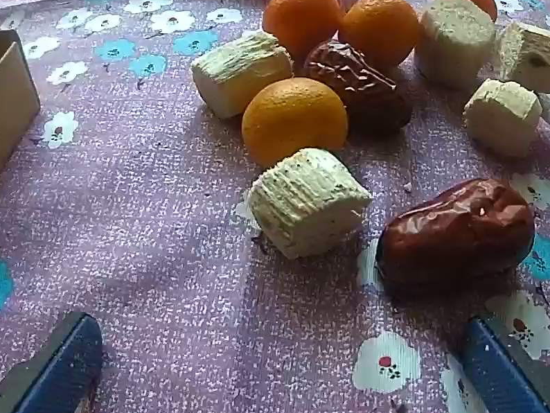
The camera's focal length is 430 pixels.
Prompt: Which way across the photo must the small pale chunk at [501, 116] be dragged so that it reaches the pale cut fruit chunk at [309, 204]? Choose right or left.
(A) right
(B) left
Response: B

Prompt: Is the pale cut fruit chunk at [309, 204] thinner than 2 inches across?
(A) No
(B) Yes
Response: B

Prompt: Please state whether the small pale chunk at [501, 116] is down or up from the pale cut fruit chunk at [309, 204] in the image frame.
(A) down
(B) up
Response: B

